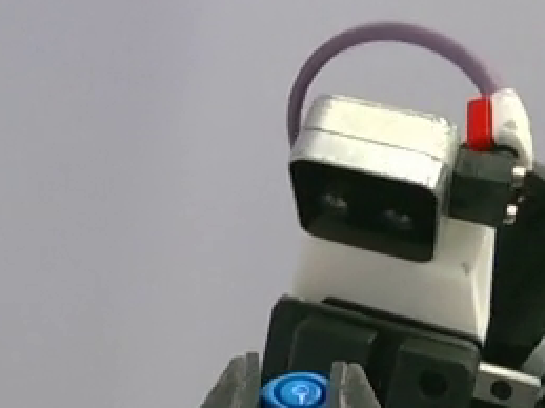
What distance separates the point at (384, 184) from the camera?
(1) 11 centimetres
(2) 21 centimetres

(2)

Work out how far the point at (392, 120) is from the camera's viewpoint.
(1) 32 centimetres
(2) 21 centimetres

(2)

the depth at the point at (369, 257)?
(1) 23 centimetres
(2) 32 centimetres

(1)

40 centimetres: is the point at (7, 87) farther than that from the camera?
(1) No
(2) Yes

(2)

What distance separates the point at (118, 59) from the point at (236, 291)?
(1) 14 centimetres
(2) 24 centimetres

(2)

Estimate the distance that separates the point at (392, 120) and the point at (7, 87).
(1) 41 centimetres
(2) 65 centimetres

(2)

